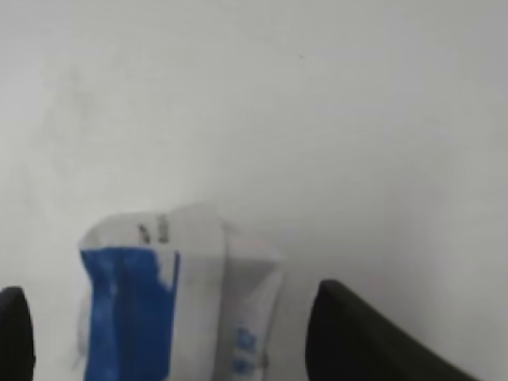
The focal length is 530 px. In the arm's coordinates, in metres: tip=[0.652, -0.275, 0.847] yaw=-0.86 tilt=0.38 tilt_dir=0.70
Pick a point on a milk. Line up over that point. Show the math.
Milk: pixel (172, 347)
Where the gripper would land: (174, 328)
Offset right in the image ≈ -0.001 m
Offset up in the image ≈ 0.008 m (as if seen from straight overhead; perspective puts the point's pixel below the landing spot)
Image right, in the arm's axes = (cos(yaw), sin(yaw)) = (cos(-0.86), sin(-0.86)) = (0.652, -0.758)
Image up, in the arm's axes = (-sin(yaw), cos(yaw)) = (0.758, 0.652)
Move = offset right × image right + offset up × image up = -0.001 × (0.652, -0.758) + 0.008 × (0.758, 0.652) = (0.005, 0.006) m
Target = tip + move = (0.652, -0.275) + (0.005, 0.006) = (0.657, -0.269) m
Distance to move = √(0.005² + 0.006²) = 0.008 m
Lined up already (within 0.02 m)? 0.008 < 0.02, so yes
